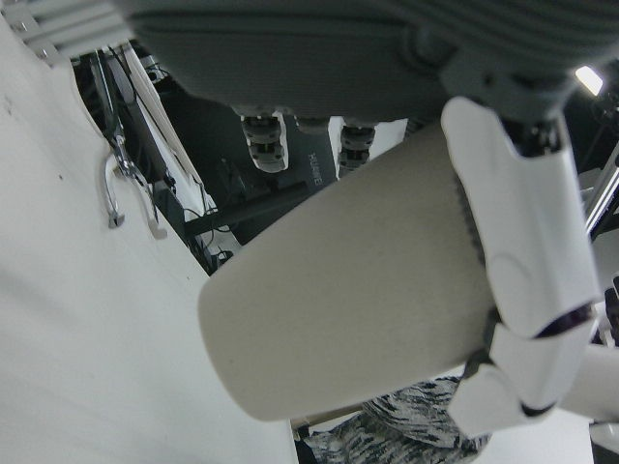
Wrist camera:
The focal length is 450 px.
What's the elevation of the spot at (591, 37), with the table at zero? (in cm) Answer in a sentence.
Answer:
Measured up from the table, the spot at (591, 37) is at 26.9 cm.
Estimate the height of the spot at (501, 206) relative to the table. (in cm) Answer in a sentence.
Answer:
Measured up from the table, the spot at (501, 206) is at 26.0 cm.
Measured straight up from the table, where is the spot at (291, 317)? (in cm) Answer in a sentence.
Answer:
The spot at (291, 317) is 21.7 cm above the table.
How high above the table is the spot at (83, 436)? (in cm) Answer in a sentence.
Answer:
Relative to the table, the height of the spot at (83, 436) is 0.0 cm.
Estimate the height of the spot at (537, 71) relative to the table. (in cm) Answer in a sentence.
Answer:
The spot at (537, 71) is 26.4 cm above the table.
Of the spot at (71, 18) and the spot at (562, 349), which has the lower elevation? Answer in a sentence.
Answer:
Of the spot at (71, 18) and the spot at (562, 349), the spot at (71, 18) is lower.
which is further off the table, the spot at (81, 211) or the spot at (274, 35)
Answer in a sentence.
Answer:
Of the spot at (81, 211) and the spot at (274, 35), the spot at (274, 35) is higher.
